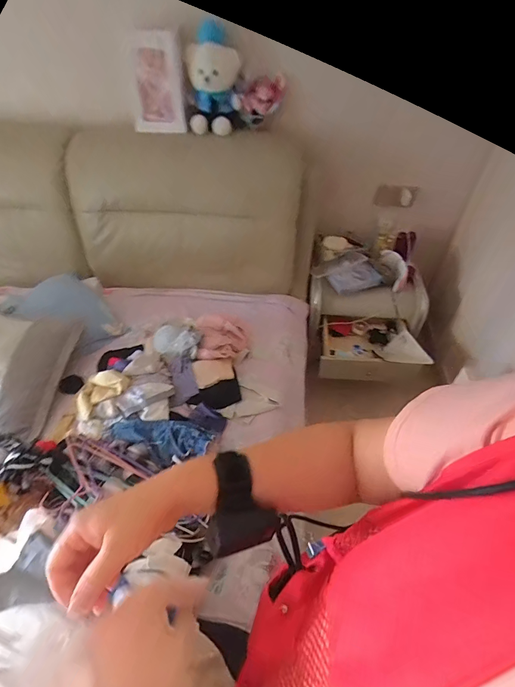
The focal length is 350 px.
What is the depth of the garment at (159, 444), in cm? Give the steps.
Endpoints: (108, 432), (214, 439)
Real size ≈ 31.1 cm
Size in the image = √((214 − 108)² + (439 − 432)²) = 106 px
Distance = focal length × real size / size in the image = 350 × 31.1 / 106 = 102.7 cm
